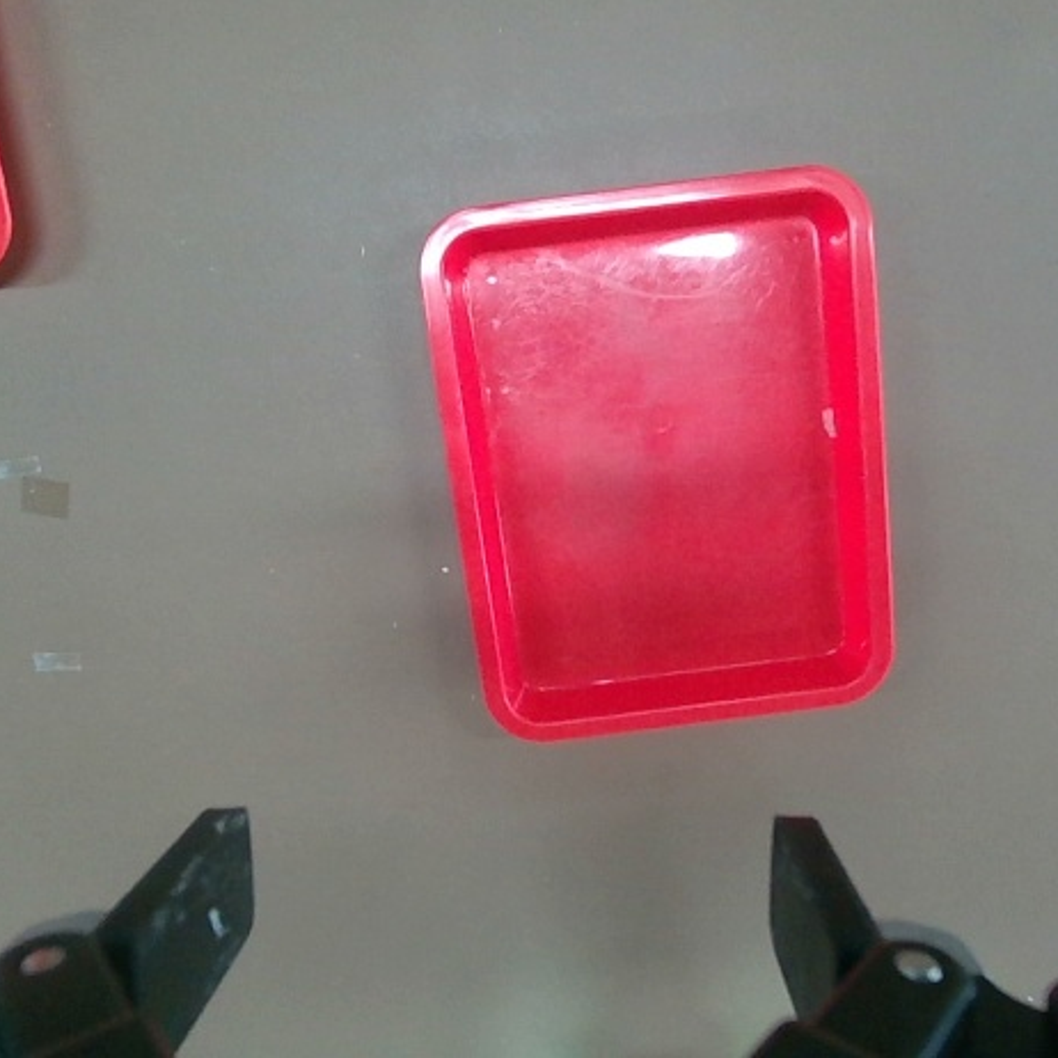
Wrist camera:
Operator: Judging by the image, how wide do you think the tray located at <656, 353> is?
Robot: 26.0 cm
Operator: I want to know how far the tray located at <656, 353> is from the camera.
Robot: 54.9 cm
